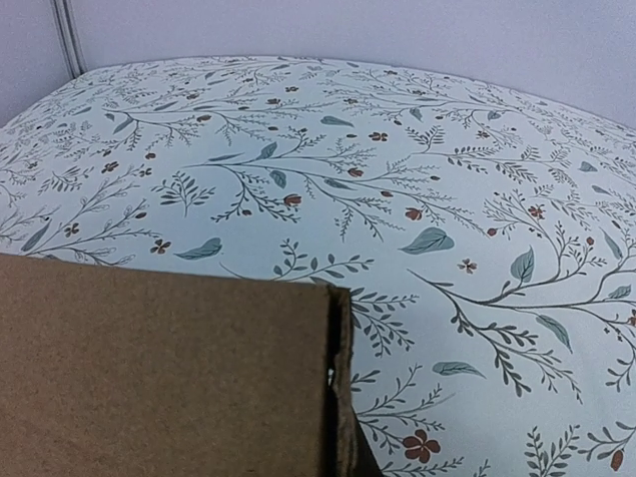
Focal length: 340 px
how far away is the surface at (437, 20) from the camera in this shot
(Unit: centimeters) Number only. 37.9
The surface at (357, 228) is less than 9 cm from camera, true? No
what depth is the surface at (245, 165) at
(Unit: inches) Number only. 9.8
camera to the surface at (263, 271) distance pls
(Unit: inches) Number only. 7.0
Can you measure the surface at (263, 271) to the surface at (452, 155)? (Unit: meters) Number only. 0.183
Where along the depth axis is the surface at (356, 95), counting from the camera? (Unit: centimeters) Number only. 34.6
